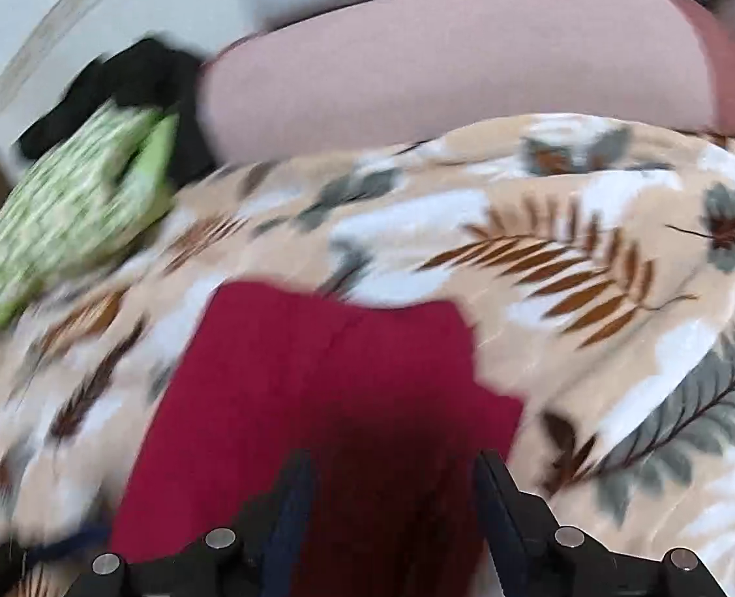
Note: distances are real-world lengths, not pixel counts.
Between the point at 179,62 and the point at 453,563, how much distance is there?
658mm

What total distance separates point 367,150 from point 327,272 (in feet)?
0.589

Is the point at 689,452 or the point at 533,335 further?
the point at 533,335

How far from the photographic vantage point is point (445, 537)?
0.471 ft

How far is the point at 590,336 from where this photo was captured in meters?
0.218

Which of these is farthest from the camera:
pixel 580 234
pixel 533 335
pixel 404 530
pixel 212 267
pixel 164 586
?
pixel 212 267

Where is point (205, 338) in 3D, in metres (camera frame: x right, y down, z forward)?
(-0.103, 0.023, 0.239)

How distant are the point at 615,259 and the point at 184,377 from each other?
0.302 metres

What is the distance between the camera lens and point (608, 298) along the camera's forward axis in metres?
0.231

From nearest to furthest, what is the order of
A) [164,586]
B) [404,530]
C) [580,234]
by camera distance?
[164,586], [404,530], [580,234]

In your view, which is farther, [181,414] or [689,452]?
[181,414]

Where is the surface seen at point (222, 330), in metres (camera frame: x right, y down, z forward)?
(-0.090, 0.018, 0.239)

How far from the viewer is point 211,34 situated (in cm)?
61.9

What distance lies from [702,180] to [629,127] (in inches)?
3.63

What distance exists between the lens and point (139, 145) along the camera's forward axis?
0.513 m

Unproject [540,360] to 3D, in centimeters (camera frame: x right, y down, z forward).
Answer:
(10.2, 3.4, 22.0)

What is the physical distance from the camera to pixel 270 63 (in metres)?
0.439

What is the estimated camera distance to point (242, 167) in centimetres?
47.6

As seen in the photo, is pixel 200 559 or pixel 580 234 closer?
pixel 200 559

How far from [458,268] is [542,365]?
4.03 inches

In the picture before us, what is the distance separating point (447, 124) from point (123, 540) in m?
0.446

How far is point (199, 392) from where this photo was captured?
0.688 feet

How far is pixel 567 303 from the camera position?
0.791 ft
